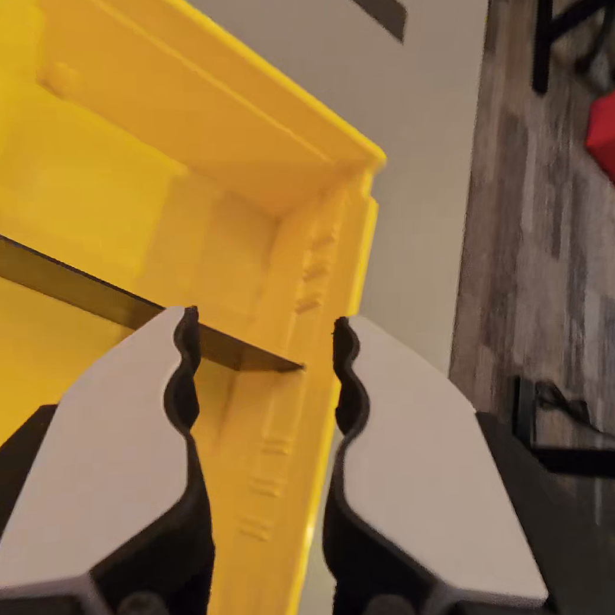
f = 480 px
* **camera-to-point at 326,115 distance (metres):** 0.30
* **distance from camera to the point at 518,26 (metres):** 2.22
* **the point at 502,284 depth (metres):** 1.77
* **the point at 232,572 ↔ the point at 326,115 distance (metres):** 0.27
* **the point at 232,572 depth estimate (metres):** 0.24
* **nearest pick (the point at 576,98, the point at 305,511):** point at 305,511
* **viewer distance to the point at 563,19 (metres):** 2.21
